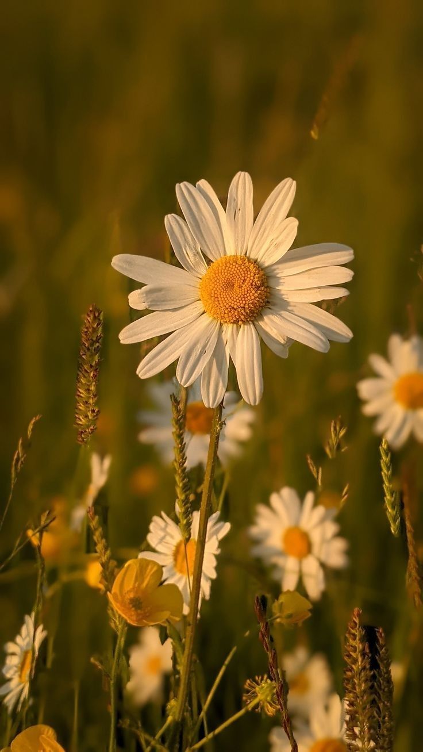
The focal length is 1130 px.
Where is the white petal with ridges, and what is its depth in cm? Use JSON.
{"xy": [240, 210], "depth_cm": 24.7}
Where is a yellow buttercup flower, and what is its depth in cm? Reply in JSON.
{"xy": [145, 595], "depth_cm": 24.4}
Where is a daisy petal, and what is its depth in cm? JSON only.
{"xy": [160, 323], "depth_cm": 24.2}
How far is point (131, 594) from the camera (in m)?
0.24
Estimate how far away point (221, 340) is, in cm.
24.2
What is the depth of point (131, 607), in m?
0.24
